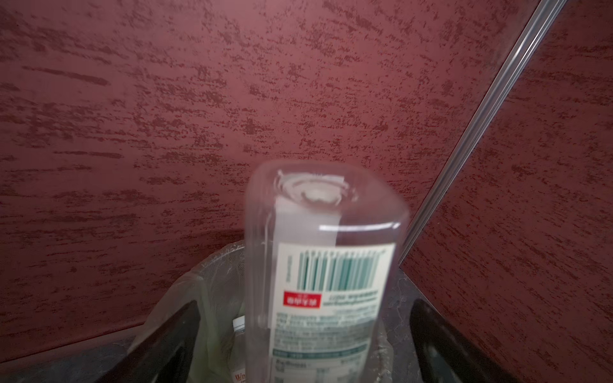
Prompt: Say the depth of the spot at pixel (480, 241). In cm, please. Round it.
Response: I'd say 63 centimeters.

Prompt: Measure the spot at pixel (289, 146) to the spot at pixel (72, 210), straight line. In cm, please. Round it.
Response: Somewhere around 33 centimeters.

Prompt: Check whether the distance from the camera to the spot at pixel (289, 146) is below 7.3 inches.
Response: No.

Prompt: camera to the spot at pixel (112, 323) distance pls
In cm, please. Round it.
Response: Looks like 45 centimeters.

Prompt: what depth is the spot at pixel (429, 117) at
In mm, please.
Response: Maybe 518 millimeters.

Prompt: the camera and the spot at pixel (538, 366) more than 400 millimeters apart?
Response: Yes.

